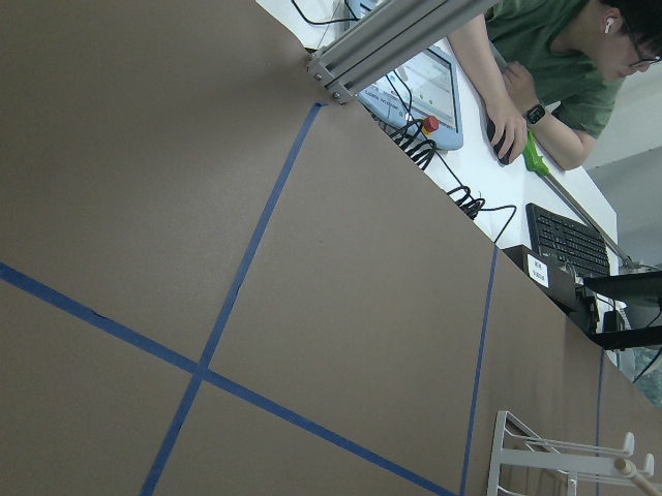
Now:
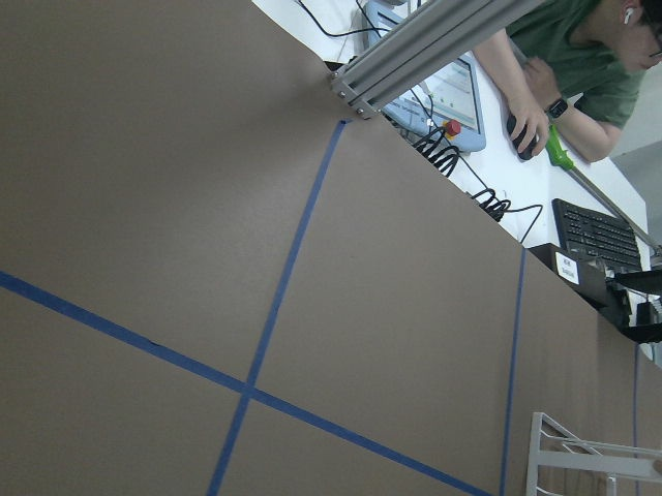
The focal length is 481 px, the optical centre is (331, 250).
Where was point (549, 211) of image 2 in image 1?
[522, 213]
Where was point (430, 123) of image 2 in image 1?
[408, 117]
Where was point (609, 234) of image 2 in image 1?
[580, 241]
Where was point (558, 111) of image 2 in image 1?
[535, 117]
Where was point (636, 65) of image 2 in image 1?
[614, 74]
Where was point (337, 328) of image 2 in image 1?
[300, 313]
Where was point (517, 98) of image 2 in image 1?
[495, 102]
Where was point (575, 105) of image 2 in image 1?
[552, 113]
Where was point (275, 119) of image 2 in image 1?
[246, 94]
